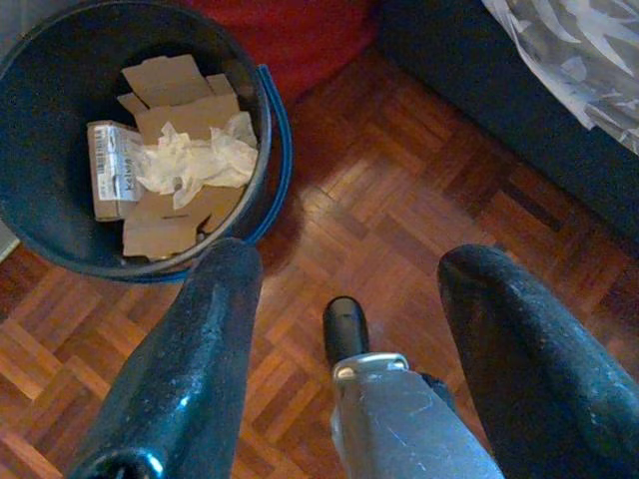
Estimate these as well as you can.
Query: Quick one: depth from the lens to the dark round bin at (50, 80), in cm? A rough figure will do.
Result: I'd estimate 42 centimeters.
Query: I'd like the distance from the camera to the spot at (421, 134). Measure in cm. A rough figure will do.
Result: I'd say 68 centimeters.
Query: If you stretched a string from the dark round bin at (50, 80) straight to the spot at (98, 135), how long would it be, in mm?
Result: Straight line: 71 millimeters.
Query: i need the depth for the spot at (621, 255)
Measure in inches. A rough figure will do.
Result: 26 inches, roughly.
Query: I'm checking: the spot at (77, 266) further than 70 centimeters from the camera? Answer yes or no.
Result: no
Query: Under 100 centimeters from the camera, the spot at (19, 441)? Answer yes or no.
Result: yes
